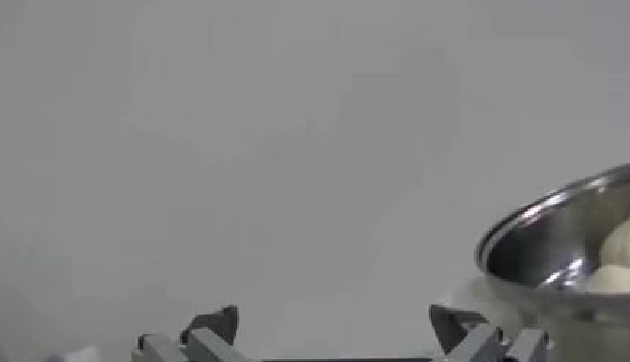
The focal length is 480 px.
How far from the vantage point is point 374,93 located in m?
0.68

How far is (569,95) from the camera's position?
0.66 meters

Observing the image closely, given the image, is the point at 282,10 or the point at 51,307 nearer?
the point at 282,10

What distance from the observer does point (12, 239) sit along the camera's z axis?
73.4 cm

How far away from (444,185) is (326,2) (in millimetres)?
304

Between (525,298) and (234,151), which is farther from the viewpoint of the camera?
(234,151)

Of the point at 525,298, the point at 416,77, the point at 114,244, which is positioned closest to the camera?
the point at 525,298

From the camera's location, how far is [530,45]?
653mm

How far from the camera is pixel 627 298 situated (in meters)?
0.23

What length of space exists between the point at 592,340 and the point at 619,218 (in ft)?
0.78

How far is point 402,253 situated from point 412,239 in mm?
26

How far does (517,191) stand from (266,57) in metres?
0.40

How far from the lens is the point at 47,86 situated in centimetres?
71.0

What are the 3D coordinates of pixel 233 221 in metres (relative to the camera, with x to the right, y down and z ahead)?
(-0.121, 0.061, 0.707)

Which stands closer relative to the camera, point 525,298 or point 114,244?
point 525,298

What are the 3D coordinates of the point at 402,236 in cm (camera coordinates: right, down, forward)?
(12.7, 8.1, 69.3)

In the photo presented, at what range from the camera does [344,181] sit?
27.17 inches

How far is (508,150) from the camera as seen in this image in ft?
2.19

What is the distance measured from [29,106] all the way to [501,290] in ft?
2.32

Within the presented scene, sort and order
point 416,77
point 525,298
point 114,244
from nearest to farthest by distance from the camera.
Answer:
point 525,298, point 416,77, point 114,244

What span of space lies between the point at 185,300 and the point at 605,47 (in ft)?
2.28

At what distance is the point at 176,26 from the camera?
690mm

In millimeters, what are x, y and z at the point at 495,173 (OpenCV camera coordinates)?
(254, -10, 674)
